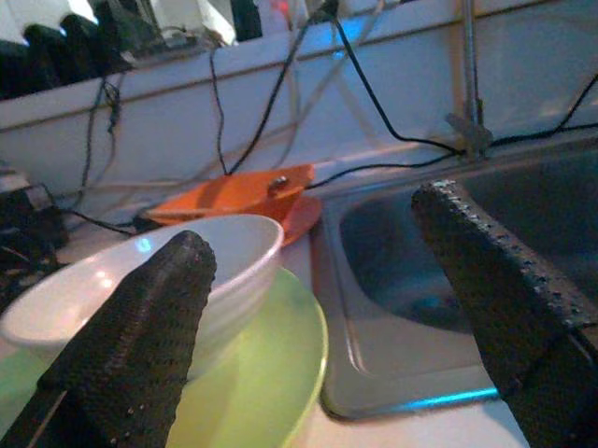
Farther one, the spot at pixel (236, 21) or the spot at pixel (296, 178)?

spot at pixel (236, 21)

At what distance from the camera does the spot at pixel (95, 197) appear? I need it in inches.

25.4

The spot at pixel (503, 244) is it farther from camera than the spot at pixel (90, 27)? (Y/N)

N

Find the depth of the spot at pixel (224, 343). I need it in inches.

9.4

